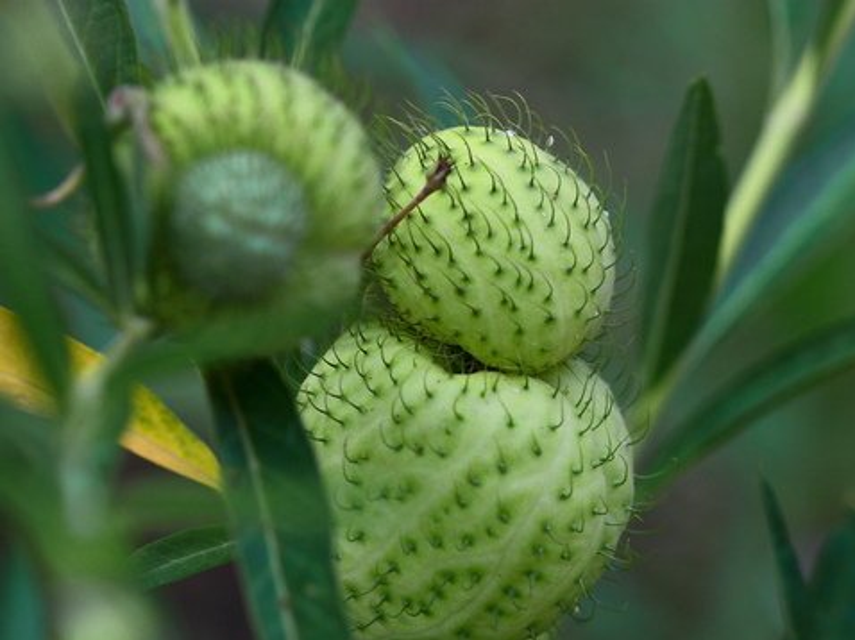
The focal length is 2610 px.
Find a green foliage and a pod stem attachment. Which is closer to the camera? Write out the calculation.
Green foliage: pixel (684, 233), depth: about 52.2 cm
Pod stem attachment: pixel (421, 195), depth: about 40.5 cm
Depths: 40.5 < 52.2
Closer: pod stem attachment
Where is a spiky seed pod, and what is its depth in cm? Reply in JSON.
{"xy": [464, 494], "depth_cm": 39.5}
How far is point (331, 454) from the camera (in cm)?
40.5
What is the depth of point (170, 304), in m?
0.355
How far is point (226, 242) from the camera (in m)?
0.354
